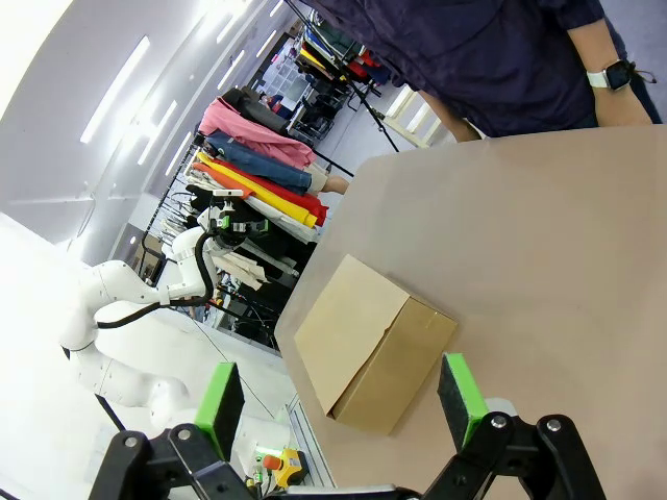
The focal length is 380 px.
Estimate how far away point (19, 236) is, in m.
1.673
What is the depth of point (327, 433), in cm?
59.5
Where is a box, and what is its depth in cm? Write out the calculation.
Pixel: (370, 355)
Edge pixels: (325, 414), (403, 289)
Size in pixels = sqrt((403 - 325)^2 + (414 - 289)^2) = 147 px
True size: about 18.0 cm
Distance from the camera = focal length * true size / size in pixels = 380 * 18.0 / 147 = 46.5 cm
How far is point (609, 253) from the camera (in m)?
0.296
